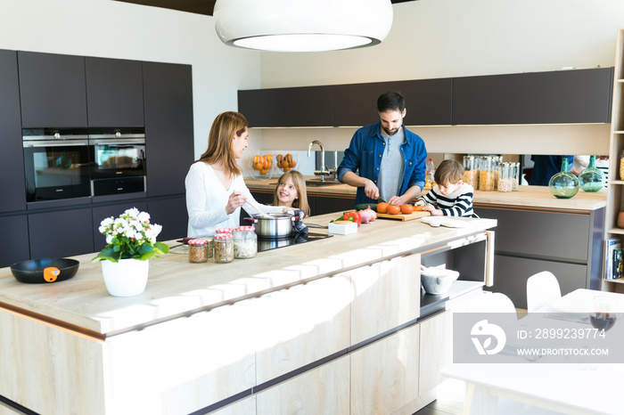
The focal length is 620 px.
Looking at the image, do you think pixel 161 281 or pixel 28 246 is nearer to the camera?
pixel 161 281

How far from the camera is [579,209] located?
169 inches

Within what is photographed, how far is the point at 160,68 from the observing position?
530cm

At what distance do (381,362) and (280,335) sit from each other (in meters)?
0.71

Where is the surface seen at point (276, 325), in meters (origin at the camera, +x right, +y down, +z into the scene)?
(-0.13, 0.42, 2.21)

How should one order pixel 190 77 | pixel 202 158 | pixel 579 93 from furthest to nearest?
pixel 190 77 → pixel 579 93 → pixel 202 158

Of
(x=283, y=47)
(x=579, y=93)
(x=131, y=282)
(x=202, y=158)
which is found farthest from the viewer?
(x=579, y=93)

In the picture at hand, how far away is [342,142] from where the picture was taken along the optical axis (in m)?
6.19

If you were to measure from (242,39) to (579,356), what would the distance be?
169 cm

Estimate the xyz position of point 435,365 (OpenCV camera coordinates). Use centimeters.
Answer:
(63, 81, 315)

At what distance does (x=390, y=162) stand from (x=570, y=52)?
1.85 m

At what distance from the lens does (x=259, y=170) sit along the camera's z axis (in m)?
6.27

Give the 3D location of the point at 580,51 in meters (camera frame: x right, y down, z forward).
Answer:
(2.06, -1.20, 4.75)

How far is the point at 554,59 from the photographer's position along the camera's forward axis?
4.88m

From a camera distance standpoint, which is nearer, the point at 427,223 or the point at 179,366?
the point at 179,366

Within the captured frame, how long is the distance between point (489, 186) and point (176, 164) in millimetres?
2702

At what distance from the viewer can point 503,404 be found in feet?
7.27

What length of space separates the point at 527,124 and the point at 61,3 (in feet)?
12.4

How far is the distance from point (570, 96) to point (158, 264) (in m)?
3.45

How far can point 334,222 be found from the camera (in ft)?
10.3

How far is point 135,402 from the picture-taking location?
1.77m

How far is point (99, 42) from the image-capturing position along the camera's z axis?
520 centimetres

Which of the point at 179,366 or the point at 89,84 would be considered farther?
the point at 89,84
